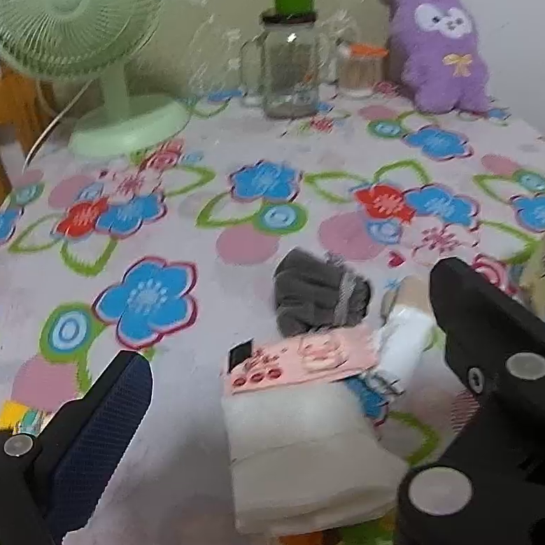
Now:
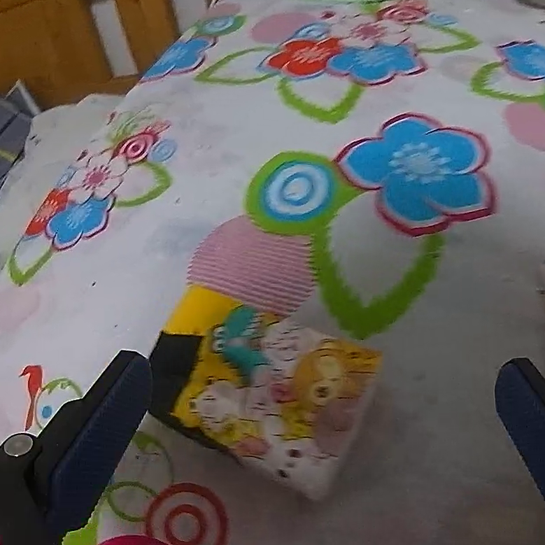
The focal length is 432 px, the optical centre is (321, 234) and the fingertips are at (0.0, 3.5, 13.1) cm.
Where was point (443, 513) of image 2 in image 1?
[161, 520]
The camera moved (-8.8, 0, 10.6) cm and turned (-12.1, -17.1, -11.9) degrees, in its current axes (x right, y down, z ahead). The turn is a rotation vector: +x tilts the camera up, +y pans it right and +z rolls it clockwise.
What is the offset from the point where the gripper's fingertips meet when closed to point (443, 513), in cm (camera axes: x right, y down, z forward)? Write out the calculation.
Same point in image 1: (161, 520)
Lens distortion: too large to triangulate
Depth ~ 11.7 cm
Right of the camera ~ 4.0 cm
Down from the camera ~ 9.2 cm
Offset = (right, down, depth) - fingertips = (4.0, 9.2, 11.7) - (0.0, 3.5, 13.1) = (4.0, 5.7, -1.4) cm
Between the fingers? no
